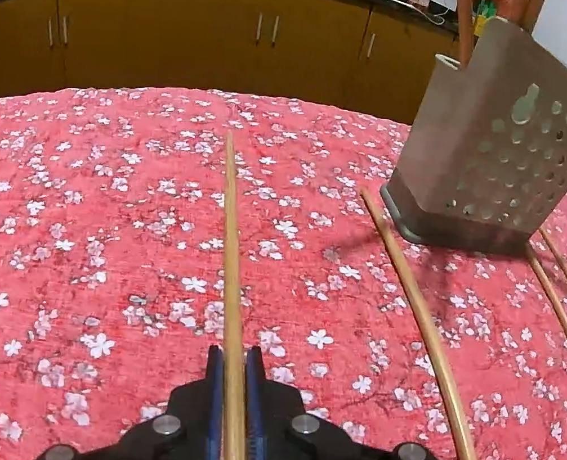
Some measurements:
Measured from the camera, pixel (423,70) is 51.8 inches away.
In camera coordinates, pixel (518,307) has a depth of 7.5 inches.
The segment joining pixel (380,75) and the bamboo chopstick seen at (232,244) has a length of 55.2 inches.
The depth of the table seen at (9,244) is 5.4 inches.
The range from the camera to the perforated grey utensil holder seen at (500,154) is 6.5 inches.
